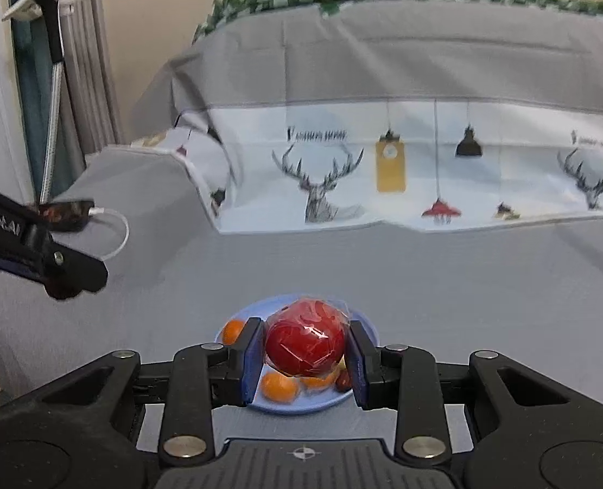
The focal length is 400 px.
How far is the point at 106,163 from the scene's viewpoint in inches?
26.80

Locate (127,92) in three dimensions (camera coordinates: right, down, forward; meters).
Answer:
(-0.544, -0.470, 1.120)

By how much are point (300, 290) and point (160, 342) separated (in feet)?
0.721

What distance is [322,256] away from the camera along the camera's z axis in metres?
0.682

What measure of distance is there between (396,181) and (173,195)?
1.454 feet

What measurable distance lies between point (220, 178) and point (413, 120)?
0.411 m

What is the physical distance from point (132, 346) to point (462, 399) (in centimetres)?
45.3

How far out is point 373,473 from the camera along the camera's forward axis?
0.172ft

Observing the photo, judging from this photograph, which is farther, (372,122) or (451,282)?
(372,122)

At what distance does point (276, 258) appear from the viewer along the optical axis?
2.259 feet

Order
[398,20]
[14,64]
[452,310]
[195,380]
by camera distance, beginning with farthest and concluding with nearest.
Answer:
1. [14,64]
2. [398,20]
3. [452,310]
4. [195,380]

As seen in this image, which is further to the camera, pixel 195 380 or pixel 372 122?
pixel 372 122

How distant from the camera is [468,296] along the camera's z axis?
0.549m

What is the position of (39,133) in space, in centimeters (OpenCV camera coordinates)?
(-71.7, -29.9, 91.4)

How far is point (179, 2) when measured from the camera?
37.10 inches

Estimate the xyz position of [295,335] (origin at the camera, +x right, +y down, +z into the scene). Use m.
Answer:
(-0.002, 0.030, 0.130)

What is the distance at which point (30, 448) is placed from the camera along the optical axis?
0.161 feet

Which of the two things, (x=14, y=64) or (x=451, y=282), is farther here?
(x=14, y=64)

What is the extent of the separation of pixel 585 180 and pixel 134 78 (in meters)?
1.239

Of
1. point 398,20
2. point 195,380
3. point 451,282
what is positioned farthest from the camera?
point 398,20

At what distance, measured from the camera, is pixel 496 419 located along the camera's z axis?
0.064 meters

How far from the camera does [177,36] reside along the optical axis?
99.3cm

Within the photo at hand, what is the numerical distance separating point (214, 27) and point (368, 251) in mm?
657
